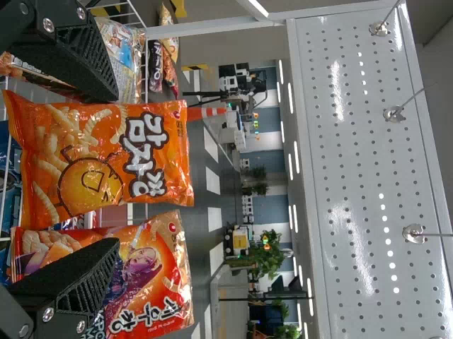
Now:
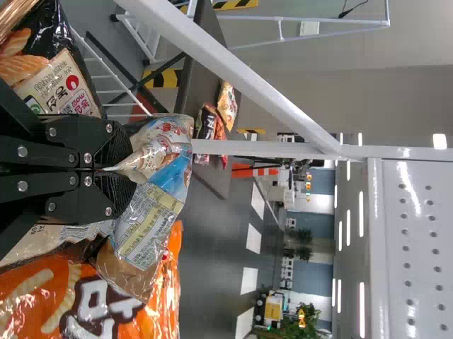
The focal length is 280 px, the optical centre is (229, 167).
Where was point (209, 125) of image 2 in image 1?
[156, 52]
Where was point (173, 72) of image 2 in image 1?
[102, 8]
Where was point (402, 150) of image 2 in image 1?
[306, 11]
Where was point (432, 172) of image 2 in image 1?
[325, 22]
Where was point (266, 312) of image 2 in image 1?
[234, 244]
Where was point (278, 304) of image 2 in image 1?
[244, 234]
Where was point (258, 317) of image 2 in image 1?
[228, 249]
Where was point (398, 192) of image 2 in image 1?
[306, 37]
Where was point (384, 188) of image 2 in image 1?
[297, 36]
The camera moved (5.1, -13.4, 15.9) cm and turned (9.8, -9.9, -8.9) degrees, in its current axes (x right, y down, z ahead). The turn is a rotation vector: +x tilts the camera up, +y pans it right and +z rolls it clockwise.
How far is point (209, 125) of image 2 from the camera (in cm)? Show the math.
In image 1: (156, 52)
Lens distortion: small
Corrected for the turn = (156, 52) rotated by (-9.8, 9.9, 8.9) degrees = (222, 101)
Shift in y = 101 − 125 = -24 px
Pixels from centre = 101 − 167 = -66 px
Depth = (focal length × move down − pixels from centre × move ahead) / shift = (280 × (-13.4) − (-66) × 15.9) / (-24) = (-3752 − (-1049.4)) / (-24) = -2702.6 / (-24) = 112.6 cm
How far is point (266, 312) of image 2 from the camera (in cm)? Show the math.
In image 1: (234, 244)
Lens distortion: small
Corrected for the turn = (234, 244) rotated by (-9.8, 9.9, 8.9) degrees = (268, 304)
Shift in y = 304 − 312 = -8 px, too small to triangulate
Depth ≈ 656.9 cm
